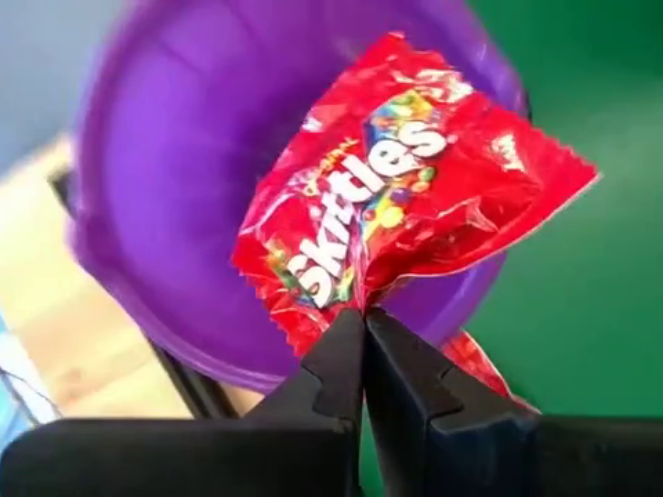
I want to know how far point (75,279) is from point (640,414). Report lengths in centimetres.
40.1

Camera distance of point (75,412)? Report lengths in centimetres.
34.6

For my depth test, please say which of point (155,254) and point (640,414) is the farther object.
point (640,414)

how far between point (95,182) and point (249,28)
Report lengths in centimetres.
8.7

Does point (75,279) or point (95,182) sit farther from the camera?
point (75,279)

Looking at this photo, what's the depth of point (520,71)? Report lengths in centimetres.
27.1

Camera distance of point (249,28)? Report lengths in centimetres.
18.2

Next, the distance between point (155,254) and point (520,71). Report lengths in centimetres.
23.4

